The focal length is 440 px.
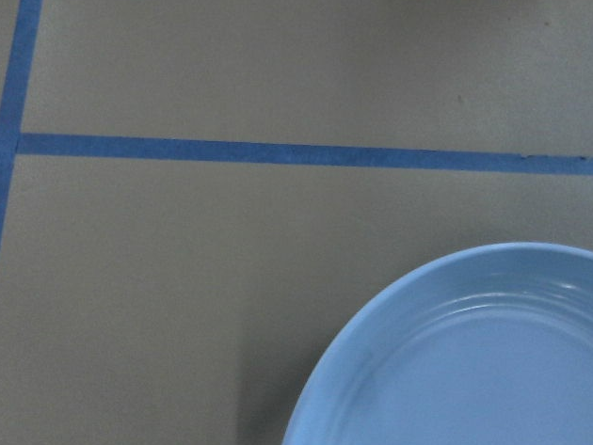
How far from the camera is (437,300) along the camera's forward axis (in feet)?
0.567

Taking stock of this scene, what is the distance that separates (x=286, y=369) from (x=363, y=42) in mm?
157

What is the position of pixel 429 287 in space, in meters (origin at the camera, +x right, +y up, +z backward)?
(0.051, -0.025, -0.168)

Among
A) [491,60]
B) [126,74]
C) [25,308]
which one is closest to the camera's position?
[25,308]

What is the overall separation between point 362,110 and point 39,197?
14.7cm

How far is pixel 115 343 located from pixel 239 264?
0.057 meters

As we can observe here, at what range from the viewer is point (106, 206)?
184 millimetres

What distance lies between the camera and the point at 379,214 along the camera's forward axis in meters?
0.195

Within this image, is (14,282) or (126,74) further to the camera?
(126,74)

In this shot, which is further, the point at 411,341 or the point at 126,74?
the point at 126,74

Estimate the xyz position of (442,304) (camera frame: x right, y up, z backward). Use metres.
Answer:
(0.058, -0.033, -0.174)

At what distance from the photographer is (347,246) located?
7.49 inches

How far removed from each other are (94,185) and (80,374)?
76 millimetres

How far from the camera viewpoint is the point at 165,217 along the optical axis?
185 mm

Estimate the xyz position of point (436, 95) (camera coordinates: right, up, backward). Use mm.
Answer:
(68, 62, -213)

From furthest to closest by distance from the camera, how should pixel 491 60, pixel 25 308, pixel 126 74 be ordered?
pixel 491 60 → pixel 126 74 → pixel 25 308

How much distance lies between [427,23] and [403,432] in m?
0.192

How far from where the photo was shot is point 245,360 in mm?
174

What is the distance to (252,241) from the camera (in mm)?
186

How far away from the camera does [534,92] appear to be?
22.0cm

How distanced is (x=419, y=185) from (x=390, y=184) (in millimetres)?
14

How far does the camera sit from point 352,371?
6.46 inches

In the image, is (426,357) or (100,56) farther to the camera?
(100,56)
